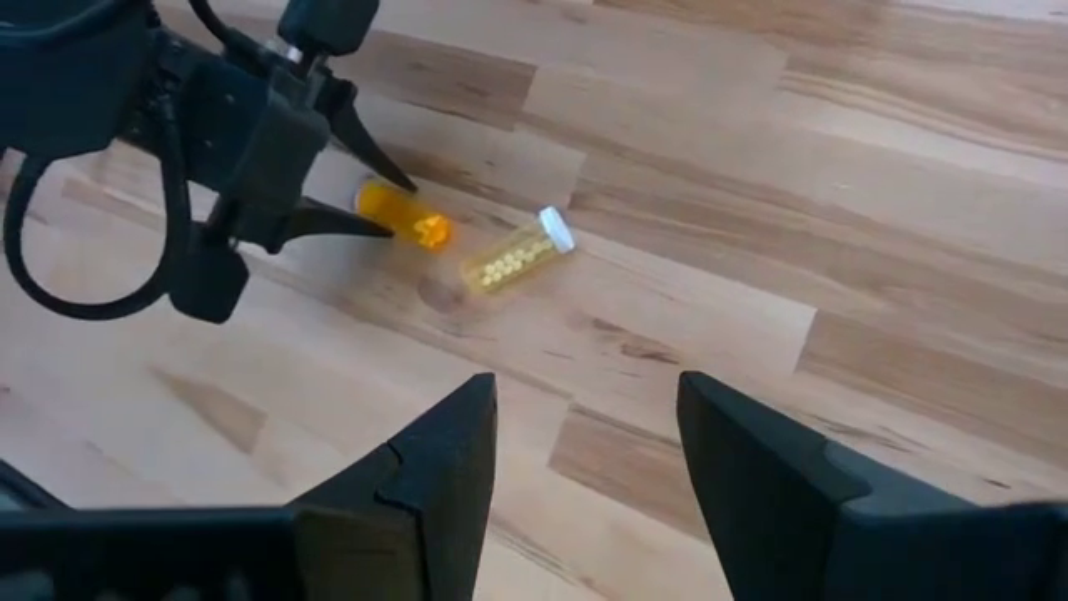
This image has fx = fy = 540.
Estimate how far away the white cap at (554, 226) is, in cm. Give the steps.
Physical span ≈ 2.6 cm
Opposite edges: (545, 209), (569, 252)
Span in pixels = √((569 − 545)² + (252 − 209)²) = 49 px
Distance = focal length × physical span / span in pixels = 540 × 2.6 / 49 = 28.7 cm
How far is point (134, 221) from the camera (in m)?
0.41
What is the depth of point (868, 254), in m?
0.27
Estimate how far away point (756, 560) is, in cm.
7.6
